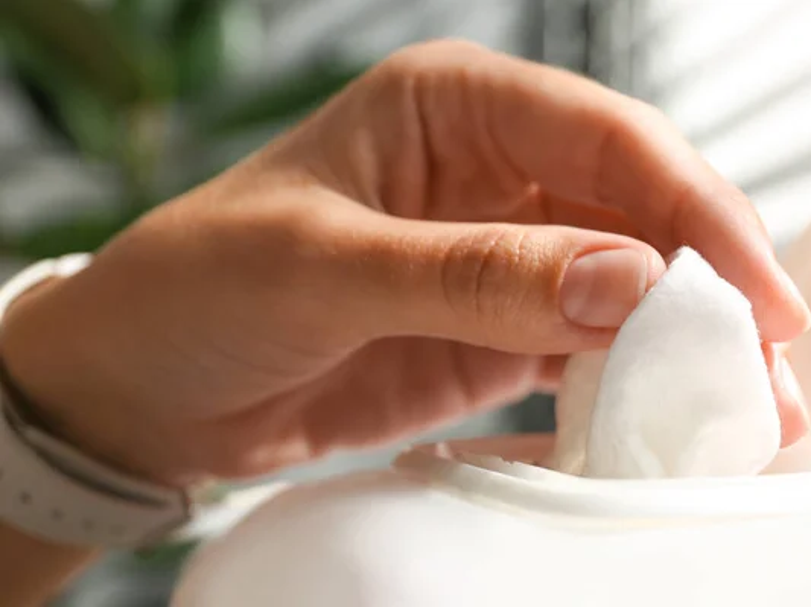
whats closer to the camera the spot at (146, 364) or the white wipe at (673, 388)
the white wipe at (673, 388)
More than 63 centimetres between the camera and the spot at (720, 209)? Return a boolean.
false
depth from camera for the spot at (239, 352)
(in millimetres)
~405 millimetres
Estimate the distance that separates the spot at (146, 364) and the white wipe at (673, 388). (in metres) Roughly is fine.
~0.19 metres
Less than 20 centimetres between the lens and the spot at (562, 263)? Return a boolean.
false
